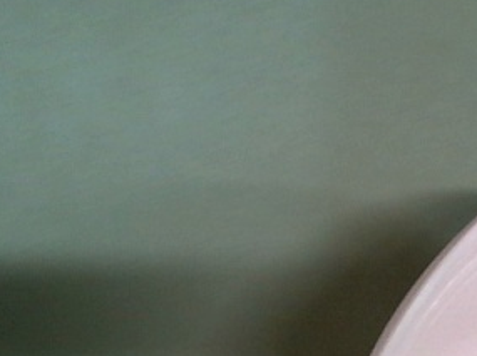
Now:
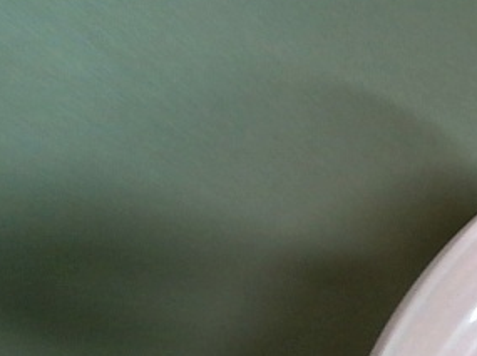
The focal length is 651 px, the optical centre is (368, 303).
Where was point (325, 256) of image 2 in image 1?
out of view
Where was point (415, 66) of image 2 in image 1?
out of view
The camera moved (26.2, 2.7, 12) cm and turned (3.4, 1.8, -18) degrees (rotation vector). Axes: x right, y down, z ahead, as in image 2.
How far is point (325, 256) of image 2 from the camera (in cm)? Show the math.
Same point in image 1: out of view, so can't triangulate
Estimated depth ≈ 22.5 cm
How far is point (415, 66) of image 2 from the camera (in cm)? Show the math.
Same point in image 1: out of view, so can't triangulate
Estimated depth ≈ 22.2 cm
